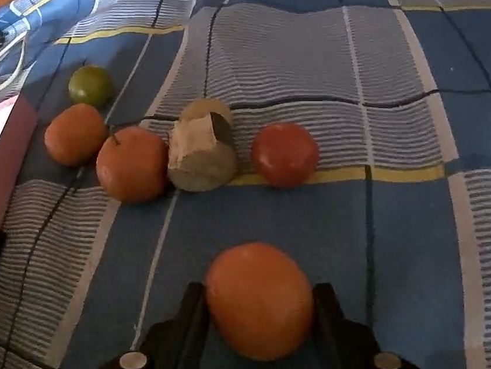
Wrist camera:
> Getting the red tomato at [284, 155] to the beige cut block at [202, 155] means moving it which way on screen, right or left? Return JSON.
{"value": "left"}
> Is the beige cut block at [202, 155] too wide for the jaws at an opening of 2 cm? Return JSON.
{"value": true}
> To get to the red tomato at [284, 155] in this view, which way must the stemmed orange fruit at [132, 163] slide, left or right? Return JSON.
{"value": "right"}
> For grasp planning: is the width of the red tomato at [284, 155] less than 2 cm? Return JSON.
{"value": false}
